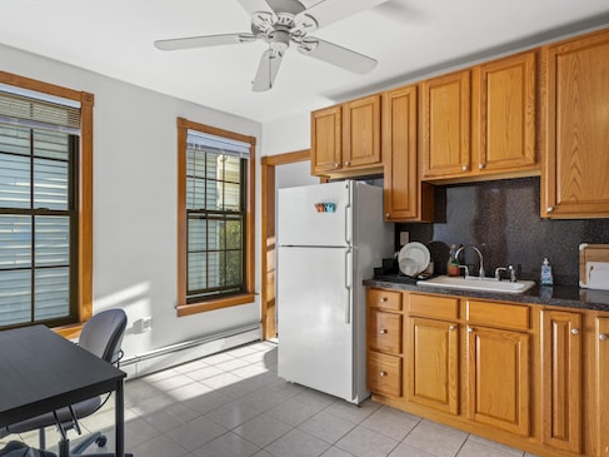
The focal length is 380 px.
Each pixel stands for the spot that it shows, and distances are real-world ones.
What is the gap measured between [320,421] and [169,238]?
2121 mm

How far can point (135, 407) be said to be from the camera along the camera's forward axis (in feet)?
9.16

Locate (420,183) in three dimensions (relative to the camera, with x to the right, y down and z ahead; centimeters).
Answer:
(89, -34, 291)

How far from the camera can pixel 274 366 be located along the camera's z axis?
367 centimetres

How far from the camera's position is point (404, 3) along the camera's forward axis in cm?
214

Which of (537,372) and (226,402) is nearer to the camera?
(537,372)

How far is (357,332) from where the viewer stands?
9.36 feet

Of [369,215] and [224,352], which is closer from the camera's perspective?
[369,215]

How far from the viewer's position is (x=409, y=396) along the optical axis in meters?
2.70

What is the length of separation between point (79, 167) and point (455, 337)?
10.1ft

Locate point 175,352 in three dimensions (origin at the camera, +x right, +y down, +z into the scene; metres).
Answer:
(-1.23, 1.18, 3.58)

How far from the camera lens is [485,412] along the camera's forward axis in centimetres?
237

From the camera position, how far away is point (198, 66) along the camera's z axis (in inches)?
117

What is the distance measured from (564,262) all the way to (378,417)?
1.67 meters

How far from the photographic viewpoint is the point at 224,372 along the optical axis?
11.4 feet

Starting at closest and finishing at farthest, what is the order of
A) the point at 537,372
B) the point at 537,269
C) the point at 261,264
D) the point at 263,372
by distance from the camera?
1. the point at 537,372
2. the point at 537,269
3. the point at 263,372
4. the point at 261,264

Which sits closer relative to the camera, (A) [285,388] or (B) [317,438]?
(B) [317,438]

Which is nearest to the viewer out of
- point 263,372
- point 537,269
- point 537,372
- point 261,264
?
point 537,372

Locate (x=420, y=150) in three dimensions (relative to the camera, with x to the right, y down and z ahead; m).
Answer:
(0.89, -0.59, 2.89)

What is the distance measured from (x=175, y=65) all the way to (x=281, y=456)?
2845 mm

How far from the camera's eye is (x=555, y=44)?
231 centimetres

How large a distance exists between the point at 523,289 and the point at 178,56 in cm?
286

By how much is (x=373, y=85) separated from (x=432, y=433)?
276cm
